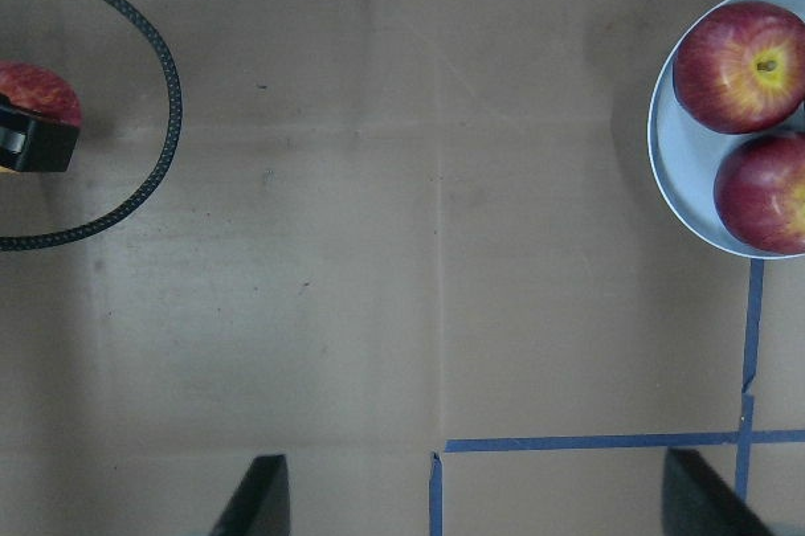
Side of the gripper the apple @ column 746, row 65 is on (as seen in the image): right
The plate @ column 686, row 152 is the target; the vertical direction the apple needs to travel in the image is down.
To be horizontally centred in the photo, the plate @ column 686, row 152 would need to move left.
